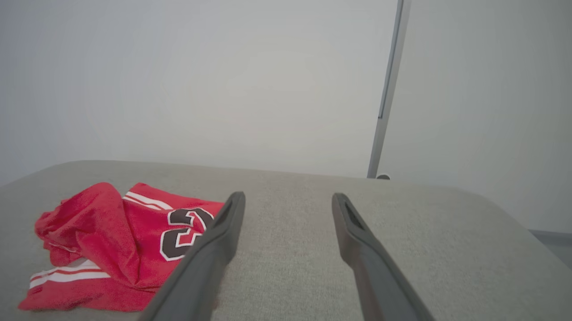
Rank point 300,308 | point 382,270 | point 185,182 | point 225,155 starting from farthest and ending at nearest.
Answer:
point 225,155, point 185,182, point 300,308, point 382,270

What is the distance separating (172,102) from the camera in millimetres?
581

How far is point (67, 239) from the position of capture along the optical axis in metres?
0.223

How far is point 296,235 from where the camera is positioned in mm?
299

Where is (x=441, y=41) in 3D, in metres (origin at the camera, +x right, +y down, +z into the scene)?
(0.377, -0.288, 0.515)

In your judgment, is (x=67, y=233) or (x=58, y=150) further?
(x=58, y=150)

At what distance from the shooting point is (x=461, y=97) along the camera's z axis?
0.560 meters

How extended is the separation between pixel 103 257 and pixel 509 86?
87.8cm

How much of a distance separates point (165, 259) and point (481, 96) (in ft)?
2.513

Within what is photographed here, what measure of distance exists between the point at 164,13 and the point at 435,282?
708mm

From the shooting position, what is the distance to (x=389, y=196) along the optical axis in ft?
1.284

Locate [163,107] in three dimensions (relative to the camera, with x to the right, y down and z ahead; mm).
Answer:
(-327, -144, 587)

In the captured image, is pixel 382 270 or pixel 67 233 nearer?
pixel 382 270

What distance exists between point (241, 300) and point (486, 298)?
10.12 inches

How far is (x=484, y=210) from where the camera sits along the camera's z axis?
0.360 m

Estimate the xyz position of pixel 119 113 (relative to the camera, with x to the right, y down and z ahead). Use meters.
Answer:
(-0.462, -0.132, 0.603)

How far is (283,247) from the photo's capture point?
11.03 inches

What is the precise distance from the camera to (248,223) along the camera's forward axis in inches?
12.68

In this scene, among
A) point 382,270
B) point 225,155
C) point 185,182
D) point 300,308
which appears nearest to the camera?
point 382,270

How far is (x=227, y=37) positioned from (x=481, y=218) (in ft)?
2.015

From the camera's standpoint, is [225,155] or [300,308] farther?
[225,155]

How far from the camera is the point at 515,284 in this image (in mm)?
232

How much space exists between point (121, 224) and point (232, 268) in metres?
0.130
